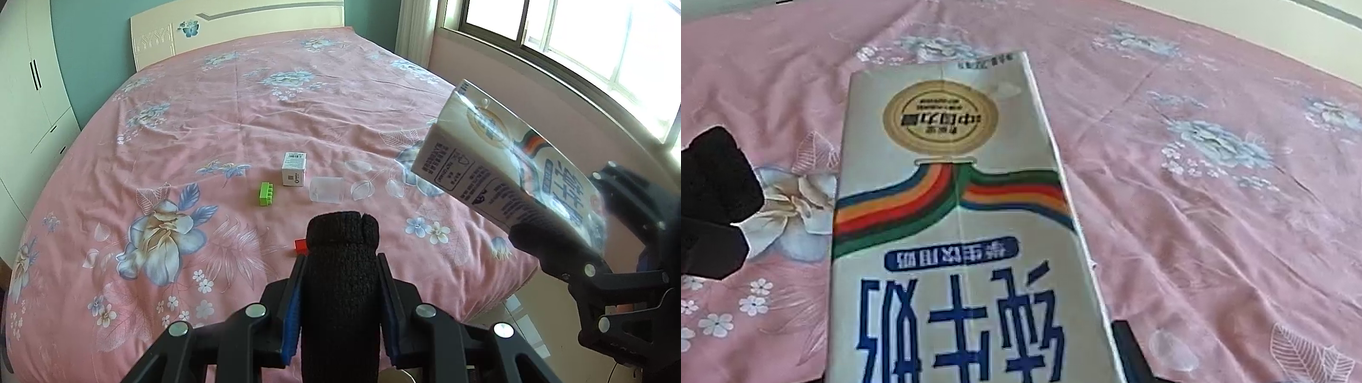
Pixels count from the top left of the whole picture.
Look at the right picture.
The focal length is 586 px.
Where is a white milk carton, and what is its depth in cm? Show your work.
Pixel: (964, 298)
Edge pixels: (827, 337), (1107, 311)
Size in pixels = sqrt((1107 - 827)**2 + (337 - 311)**2) = 281 px
True size ~ 4.6 cm
Depth = focal length * true size / size in pixels = 586 * 4.6 / 281 = 9.6 cm
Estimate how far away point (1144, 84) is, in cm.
126.7
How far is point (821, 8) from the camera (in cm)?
135.9
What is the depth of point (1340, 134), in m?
1.301
